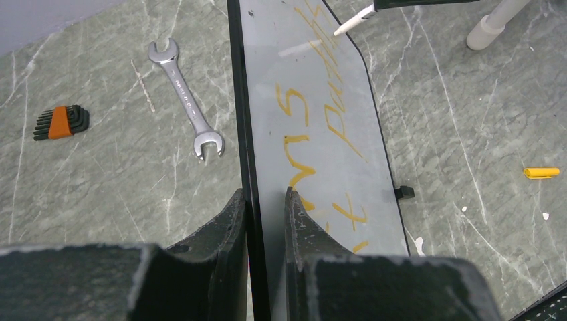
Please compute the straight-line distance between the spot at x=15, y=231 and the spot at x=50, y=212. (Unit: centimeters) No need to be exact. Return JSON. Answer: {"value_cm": 5}
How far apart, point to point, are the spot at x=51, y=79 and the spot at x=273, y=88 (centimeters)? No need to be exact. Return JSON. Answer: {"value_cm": 47}
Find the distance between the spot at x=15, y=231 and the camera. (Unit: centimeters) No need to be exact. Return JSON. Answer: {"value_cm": 39}
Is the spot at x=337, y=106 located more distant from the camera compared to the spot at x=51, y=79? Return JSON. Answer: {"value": false}
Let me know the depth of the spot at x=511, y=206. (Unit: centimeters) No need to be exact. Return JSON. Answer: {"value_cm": 39}
